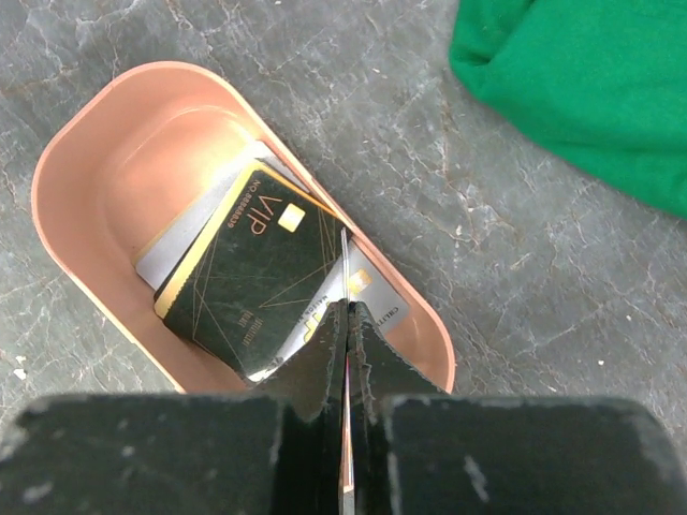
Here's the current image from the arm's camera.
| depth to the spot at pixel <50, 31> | 22.8 cm |
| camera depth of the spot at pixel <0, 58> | 22.9 cm |
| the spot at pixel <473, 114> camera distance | 22.2 cm |
